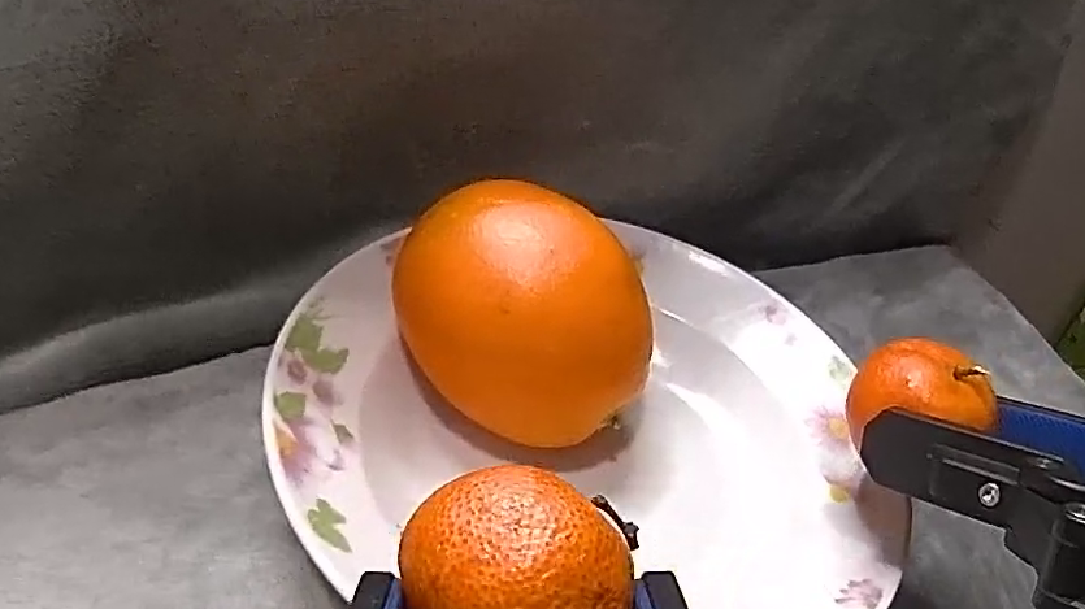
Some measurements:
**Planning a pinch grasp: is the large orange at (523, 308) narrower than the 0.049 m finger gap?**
No

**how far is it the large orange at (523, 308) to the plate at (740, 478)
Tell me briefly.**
Best guess: 0.089 m.

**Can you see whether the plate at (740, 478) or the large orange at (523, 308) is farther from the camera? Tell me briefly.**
The plate, I'd say.

